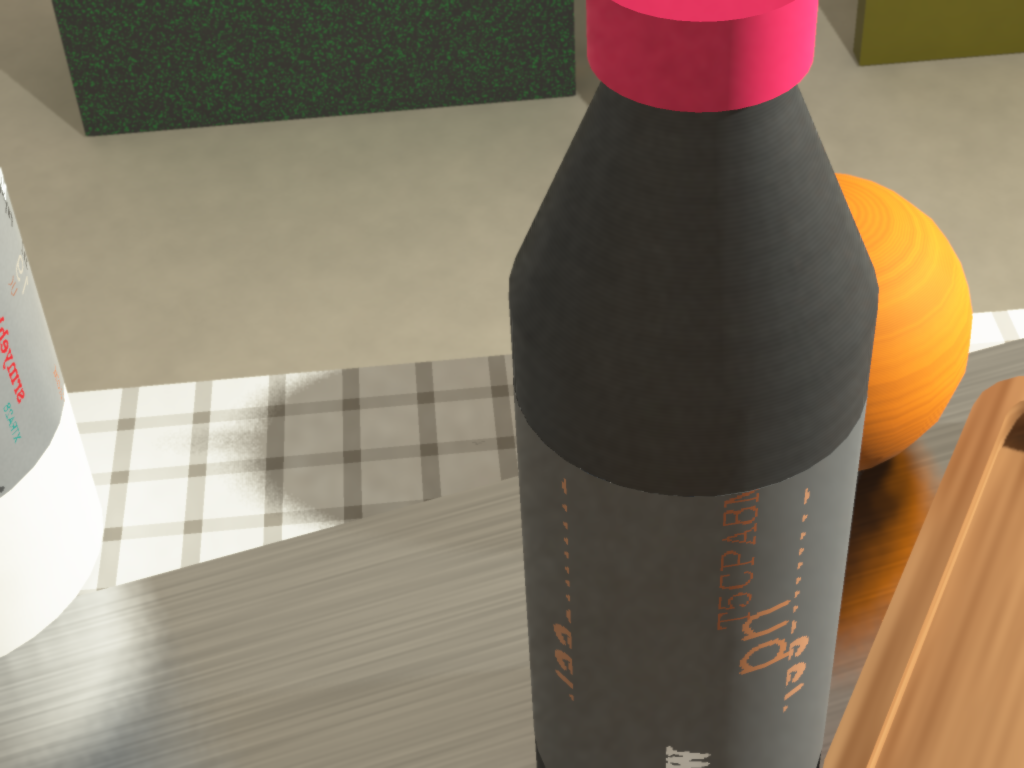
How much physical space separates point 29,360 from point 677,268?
16.3 cm

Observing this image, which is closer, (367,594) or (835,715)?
(835,715)

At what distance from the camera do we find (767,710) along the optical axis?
0.28 meters

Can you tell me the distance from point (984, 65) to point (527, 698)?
6.231ft

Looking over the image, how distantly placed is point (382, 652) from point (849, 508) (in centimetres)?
12.6

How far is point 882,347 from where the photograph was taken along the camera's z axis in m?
0.35

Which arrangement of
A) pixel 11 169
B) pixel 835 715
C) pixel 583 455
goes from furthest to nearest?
pixel 11 169 > pixel 835 715 > pixel 583 455

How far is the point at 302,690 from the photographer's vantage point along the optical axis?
353 millimetres

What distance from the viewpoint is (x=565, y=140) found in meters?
2.02

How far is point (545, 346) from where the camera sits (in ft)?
0.80

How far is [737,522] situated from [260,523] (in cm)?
16.6

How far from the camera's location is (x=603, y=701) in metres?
0.28

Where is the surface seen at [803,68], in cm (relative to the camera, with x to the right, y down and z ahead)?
(3.8, -4.1, 22.1)

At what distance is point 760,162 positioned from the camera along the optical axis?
0.737ft

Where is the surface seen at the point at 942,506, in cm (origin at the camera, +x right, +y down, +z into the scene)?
(9.1, 2.6, 36.4)

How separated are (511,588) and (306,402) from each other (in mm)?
80

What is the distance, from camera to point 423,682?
1.160 feet

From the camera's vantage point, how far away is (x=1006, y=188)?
1913mm

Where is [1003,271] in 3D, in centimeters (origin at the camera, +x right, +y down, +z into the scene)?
(51.8, -11.8, 180.6)

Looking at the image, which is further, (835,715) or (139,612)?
(139,612)

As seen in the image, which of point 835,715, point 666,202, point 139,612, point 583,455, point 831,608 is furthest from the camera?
point 139,612

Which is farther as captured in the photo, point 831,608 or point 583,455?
point 831,608
